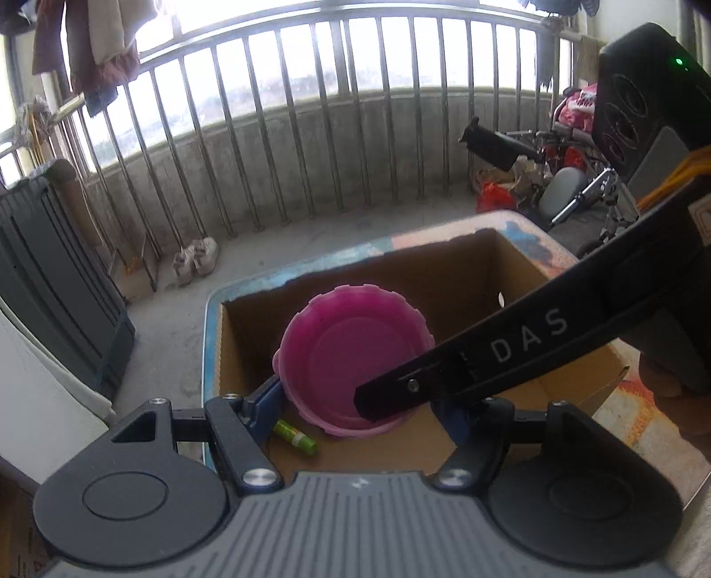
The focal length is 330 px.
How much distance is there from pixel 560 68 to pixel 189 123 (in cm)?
200.2

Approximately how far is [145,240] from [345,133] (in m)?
1.25

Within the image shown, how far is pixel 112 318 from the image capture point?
104.7 centimetres

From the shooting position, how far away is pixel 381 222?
63.86 inches

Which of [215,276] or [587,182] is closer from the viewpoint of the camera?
[587,182]

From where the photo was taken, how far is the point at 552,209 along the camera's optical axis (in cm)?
88.6

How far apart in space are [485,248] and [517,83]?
157.2 cm

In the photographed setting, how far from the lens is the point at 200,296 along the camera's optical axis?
53.60 inches

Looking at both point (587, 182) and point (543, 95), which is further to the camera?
point (543, 95)

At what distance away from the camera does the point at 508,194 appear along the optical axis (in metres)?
1.29

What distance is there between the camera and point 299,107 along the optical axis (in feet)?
4.59

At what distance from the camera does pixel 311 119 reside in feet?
4.76

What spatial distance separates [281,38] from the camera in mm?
1139

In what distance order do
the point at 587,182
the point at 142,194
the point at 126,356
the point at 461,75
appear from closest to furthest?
the point at 587,182 < the point at 126,356 < the point at 461,75 < the point at 142,194

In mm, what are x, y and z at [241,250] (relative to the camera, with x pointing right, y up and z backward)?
(-598, 261, -1634)

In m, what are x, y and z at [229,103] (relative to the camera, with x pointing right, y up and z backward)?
(-0.630, 0.972, -1.341)

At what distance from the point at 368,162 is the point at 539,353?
5.620ft

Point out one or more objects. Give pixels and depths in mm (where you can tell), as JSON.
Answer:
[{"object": "green glue stick", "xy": [295, 439], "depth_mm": 313}, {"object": "dark cabinet", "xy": [52, 275]}, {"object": "metal railing", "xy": [297, 133], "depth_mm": 1484}, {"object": "blue patterned cover", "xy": [533, 234], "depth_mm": 448}, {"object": "open cardboard box", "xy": [443, 271], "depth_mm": 360}, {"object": "pink screw lid", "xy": [342, 351]}]
